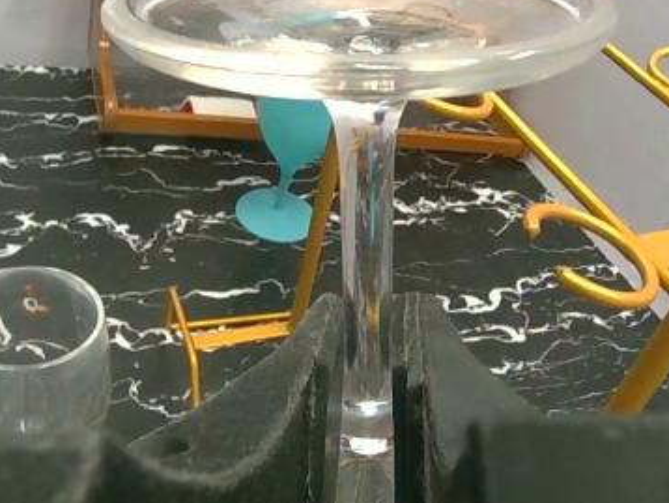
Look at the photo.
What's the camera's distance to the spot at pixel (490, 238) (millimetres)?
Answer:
It's 740mm away.
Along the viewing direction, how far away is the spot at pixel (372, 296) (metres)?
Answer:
Roughly 0.116m from the viewpoint.
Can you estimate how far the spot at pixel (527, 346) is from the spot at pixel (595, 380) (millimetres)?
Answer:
Best guess: 64mm.
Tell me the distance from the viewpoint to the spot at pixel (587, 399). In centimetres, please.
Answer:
About 59.7cm.
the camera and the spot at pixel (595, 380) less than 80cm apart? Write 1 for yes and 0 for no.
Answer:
1
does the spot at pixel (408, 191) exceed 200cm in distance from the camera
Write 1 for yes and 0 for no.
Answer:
0
